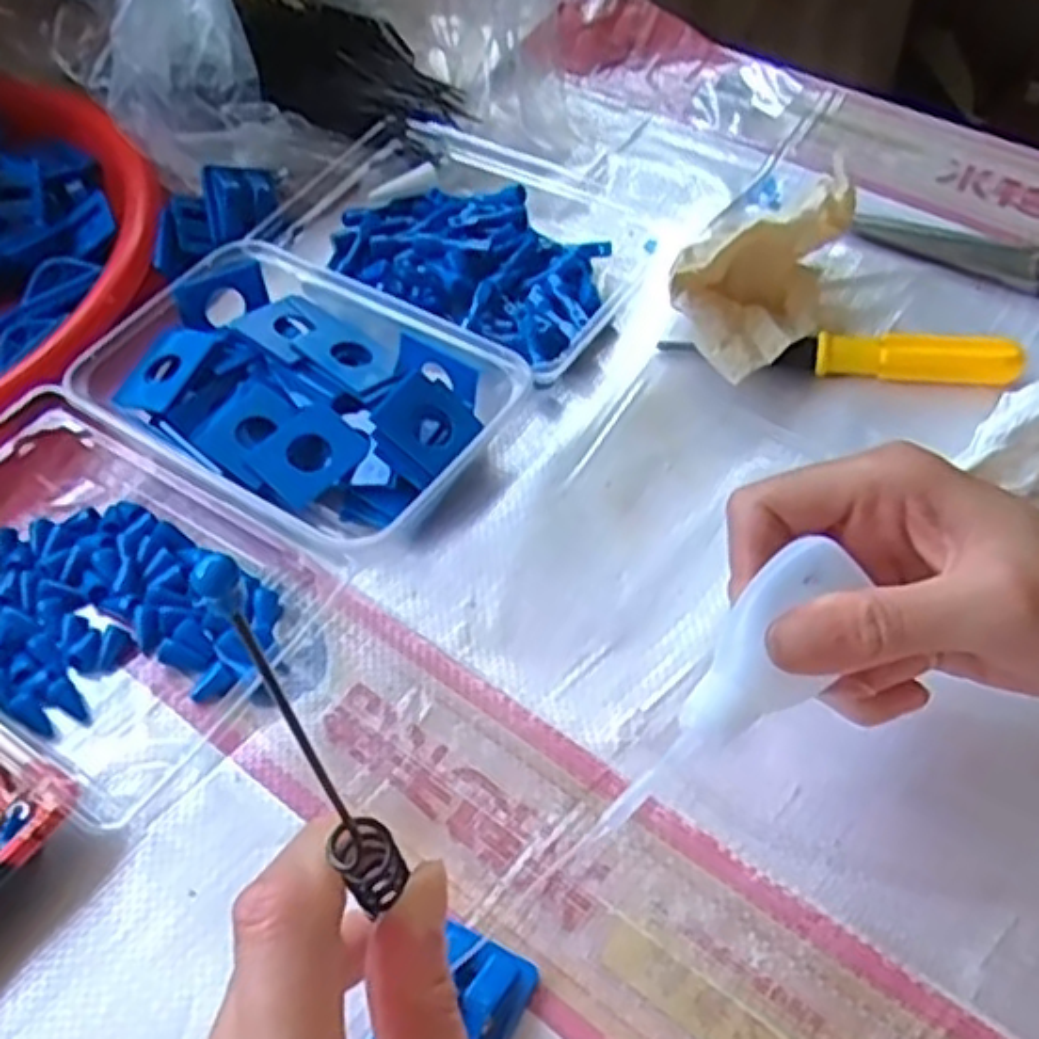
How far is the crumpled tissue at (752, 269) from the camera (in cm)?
44.9
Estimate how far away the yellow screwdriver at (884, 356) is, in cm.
44.2
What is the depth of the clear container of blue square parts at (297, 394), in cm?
43.3
